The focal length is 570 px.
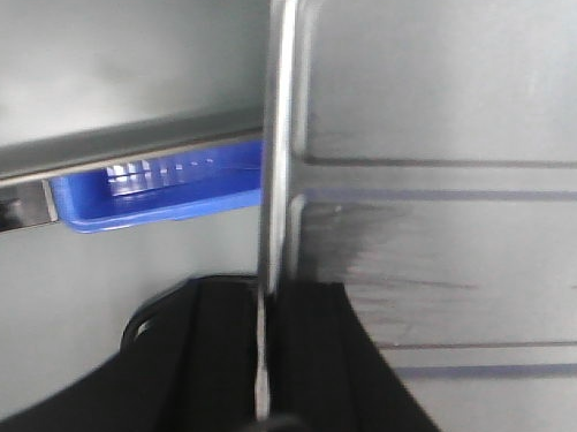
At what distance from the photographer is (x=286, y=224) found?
0.124m

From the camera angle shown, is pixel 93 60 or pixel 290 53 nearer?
pixel 290 53

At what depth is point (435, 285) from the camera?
0.457 feet

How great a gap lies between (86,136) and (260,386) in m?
0.152

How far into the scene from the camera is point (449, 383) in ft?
0.481

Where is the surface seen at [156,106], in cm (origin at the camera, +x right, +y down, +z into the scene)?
(-5.2, -4.3, 21.8)

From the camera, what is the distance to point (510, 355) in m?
0.148

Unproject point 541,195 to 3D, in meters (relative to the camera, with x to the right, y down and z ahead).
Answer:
(0.058, -0.005, 0.135)

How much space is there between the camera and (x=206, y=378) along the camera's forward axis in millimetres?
84

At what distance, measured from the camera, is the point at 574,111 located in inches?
5.05

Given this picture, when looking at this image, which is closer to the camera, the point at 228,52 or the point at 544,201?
the point at 544,201

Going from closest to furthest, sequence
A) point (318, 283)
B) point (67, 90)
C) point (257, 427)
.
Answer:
point (257, 427) → point (318, 283) → point (67, 90)

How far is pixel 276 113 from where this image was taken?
11.5 centimetres

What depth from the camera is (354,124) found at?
0.120 meters

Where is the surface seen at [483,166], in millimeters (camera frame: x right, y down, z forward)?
(43, -11, 130)

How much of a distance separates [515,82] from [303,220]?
0.053 m

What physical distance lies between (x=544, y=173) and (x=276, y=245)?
63mm

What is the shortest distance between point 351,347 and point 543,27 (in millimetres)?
77

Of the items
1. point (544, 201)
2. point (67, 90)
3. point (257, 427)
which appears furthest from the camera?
point (67, 90)

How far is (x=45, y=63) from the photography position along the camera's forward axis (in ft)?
0.675

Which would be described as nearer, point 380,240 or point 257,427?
point 257,427

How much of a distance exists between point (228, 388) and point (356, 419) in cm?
1.9

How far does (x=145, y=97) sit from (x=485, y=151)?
13.6 cm
